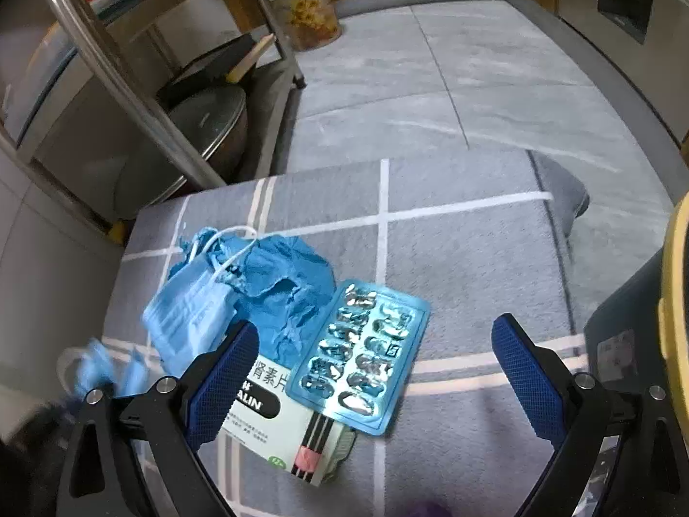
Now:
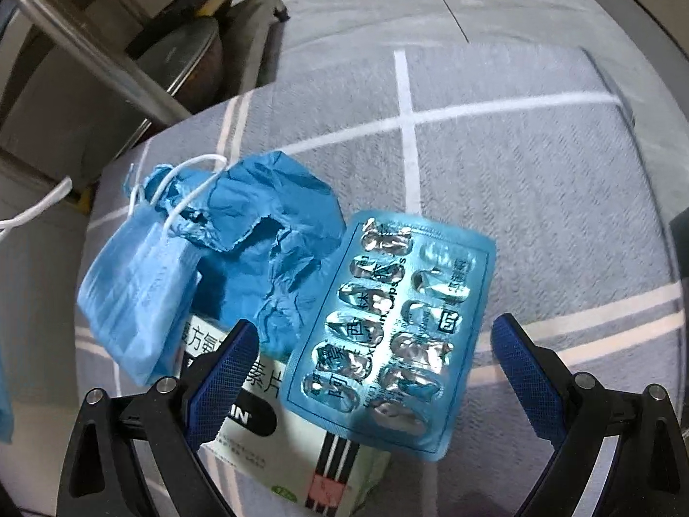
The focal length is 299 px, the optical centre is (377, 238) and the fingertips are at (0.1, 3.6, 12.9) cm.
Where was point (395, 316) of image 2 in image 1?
[360, 345]
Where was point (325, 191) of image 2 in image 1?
[325, 264]
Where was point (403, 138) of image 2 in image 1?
[379, 231]
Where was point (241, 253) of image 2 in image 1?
[264, 299]
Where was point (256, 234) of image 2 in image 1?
[276, 288]
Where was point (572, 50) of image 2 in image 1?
[518, 154]
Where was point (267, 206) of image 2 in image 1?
[286, 271]
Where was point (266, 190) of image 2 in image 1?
[286, 260]
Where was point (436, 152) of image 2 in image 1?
[399, 242]
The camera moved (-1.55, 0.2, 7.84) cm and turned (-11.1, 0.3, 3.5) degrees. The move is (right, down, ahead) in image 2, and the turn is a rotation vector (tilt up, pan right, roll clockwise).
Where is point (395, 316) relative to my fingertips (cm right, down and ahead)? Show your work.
Same point in image 1: (360, 345)
Lens distortion: too large to triangulate
Depth by eye ~ 10.9 cm
Right of the camera = (x - centre x) * depth / focal length = (395 - 377) * 10.9 / 299 = 0.7 cm
Down from the camera = (y - centre y) * depth / focal length = (316 - 238) * 10.9 / 299 = 2.8 cm
Offset = (right, down, depth) - fingertips = (0.7, 2.8, 10.9) - (0.1, 3.6, 12.9) = (0.6, -0.8, -2.0) cm
Between the fingers? maybe
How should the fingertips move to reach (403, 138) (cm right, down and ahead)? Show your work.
Same point in image 1: (379, 231)
Lens distortion: too large to triangulate
Depth by eye ~ 15.2 cm
Right of the camera ~ 1.4 cm
Down from the camera ~ -5.3 cm
Offset = (right, down, depth) - fingertips = (1.4, -5.3, 15.2) - (0.1, 3.6, 12.9) = (1.3, -8.9, 2.3) cm
Between the fingers? no
